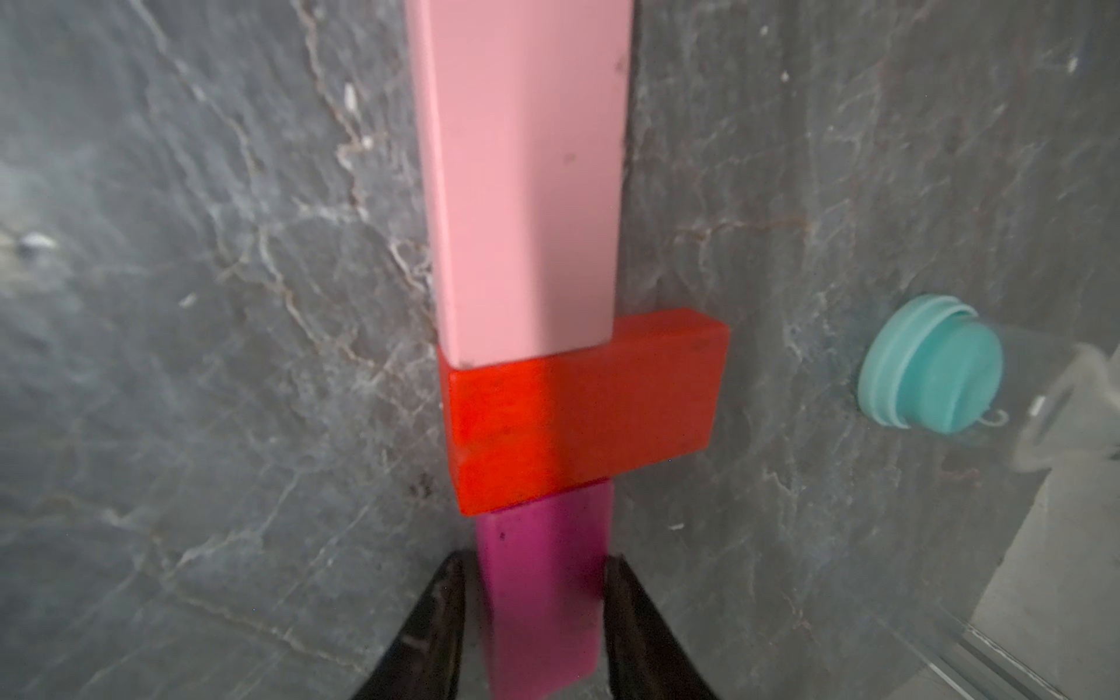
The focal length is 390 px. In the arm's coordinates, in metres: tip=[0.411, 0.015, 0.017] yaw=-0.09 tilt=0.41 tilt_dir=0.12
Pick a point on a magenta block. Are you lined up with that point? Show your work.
Magenta block: pixel (545, 606)
Going straight down, the gripper lands at: (541, 575)
Error right in the picture ≈ -0.003 m
Error up in the picture ≈ 0.000 m
Picture right, in the arm's axes = (cos(yaw), sin(yaw)) = (cos(-0.09), sin(-0.09)) = (0.996, -0.090)
Picture up, in the arm's axes = (-sin(yaw), cos(yaw)) = (0.090, 0.996)
Move = error right × picture right + error up × picture up = -0.003 × (0.996, -0.090) + 0.000 × (0.090, 0.996) = (-0.003, 0.000) m
Target = tip + move = (0.411, 0.015) + (-0.003, 0.000) = (0.408, 0.015) m
Length of the move = √((-0.003)² + 0.000²) = 0.003 m
Lined up (within 0.02 m)? 0.003 < 0.02, so yes
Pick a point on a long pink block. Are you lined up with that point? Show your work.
Long pink block: pixel (527, 181)
Going straight down, the gripper lands at: (541, 575)
Error right in the picture ≈ -0.006 m
Error up in the picture ≈ 0.082 m
Picture right, in the arm's axes = (cos(yaw), sin(yaw)) = (cos(-0.09), sin(-0.09)) = (0.996, -0.090)
Picture up, in the arm's axes = (-sin(yaw), cos(yaw)) = (0.090, 0.996)
Move = error right × picture right + error up × picture up = -0.006 × (0.996, -0.090) + 0.082 × (0.090, 0.996) = (0.001, 0.082) m
Target = tip + move = (0.411, 0.015) + (0.001, 0.082) = (0.412, 0.097) m
Length of the move = √(0.001² + 0.082²) = 0.082 m
Lined up (within 0.02 m)? 0.082 ≥ 0.02, so no
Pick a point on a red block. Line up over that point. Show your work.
Red block: pixel (581, 419)
Going straight down, the gripper lands at: (541, 575)
Error right in the picture ≈ 0.004 m
Error up in the picture ≈ 0.044 m
Picture right, in the arm's axes = (cos(yaw), sin(yaw)) = (cos(-0.09), sin(-0.09)) = (0.996, -0.090)
Picture up, in the arm's axes = (-sin(yaw), cos(yaw)) = (0.090, 0.996)
Move = error right × picture right + error up × picture up = 0.004 × (0.996, -0.090) + 0.044 × (0.090, 0.996) = (0.008, 0.043) m
Target = tip + move = (0.411, 0.015) + (0.008, 0.043) = (0.419, 0.058) m
Length of the move = √(0.008² + 0.043²) = 0.044 m
Lined up already (within 0.02 m)? 0.044 ≥ 0.02, so no
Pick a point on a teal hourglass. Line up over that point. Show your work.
Teal hourglass: pixel (933, 376)
Going straight down, the gripper lands at: (541, 575)
Error right in the picture ≈ 0.122 m
Error up in the picture ≈ 0.033 m
Picture right, in the arm's axes = (cos(yaw), sin(yaw)) = (cos(-0.09), sin(-0.09)) = (0.996, -0.090)
Picture up, in the arm's axes = (-sin(yaw), cos(yaw)) = (0.090, 0.996)
Move = error right × picture right + error up × picture up = 0.122 × (0.996, -0.090) + 0.033 × (0.090, 0.996) = (0.124, 0.022) m
Target = tip + move = (0.411, 0.015) + (0.124, 0.022) = (0.535, 0.037) m
Length of the move = √(0.124² + 0.022²) = 0.126 m
Lined up already (within 0.02 m)? 0.126 ≥ 0.02, so no
